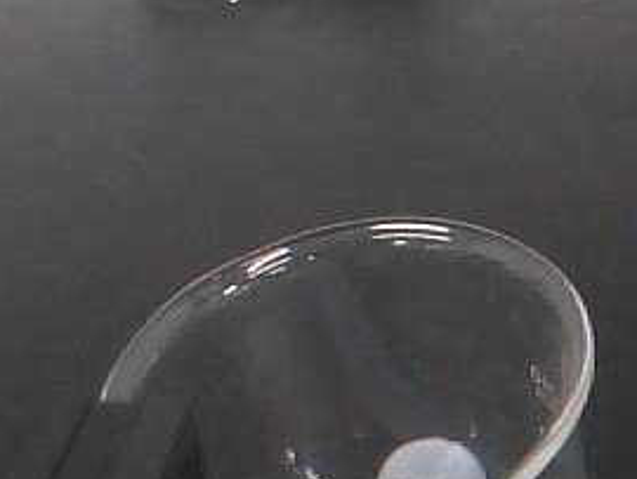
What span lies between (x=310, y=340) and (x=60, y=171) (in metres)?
0.293

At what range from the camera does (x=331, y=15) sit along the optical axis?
57.2cm

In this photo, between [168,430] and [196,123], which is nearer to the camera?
[168,430]

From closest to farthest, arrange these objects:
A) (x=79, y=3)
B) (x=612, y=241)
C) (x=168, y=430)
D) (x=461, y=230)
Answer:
(x=168, y=430) < (x=461, y=230) < (x=612, y=241) < (x=79, y=3)

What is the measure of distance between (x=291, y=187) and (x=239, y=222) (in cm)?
2.6

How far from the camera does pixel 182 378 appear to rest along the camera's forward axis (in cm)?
19.7

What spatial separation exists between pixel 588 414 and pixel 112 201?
219mm

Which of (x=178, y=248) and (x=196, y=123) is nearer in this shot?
(x=178, y=248)

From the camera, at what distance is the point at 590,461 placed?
0.940ft

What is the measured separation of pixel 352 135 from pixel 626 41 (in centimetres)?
12.9

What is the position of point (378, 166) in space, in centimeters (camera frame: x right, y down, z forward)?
(2.2, -2.7, 43.4)

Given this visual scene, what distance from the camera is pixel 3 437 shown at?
34.5 cm

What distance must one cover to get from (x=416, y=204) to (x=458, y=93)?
88 millimetres

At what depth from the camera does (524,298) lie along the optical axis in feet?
0.629

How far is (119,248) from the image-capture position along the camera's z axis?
0.420 meters

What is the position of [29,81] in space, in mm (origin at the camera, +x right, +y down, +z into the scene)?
(-136, -75, 569)

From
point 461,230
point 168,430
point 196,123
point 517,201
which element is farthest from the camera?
point 196,123

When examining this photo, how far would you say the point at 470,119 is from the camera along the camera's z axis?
453 mm

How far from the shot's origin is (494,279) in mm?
197

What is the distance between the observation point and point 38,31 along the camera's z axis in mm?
621

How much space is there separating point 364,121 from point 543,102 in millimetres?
72

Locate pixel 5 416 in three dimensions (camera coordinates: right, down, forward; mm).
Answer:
(-89, 51, 353)

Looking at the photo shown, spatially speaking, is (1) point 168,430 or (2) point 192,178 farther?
(2) point 192,178
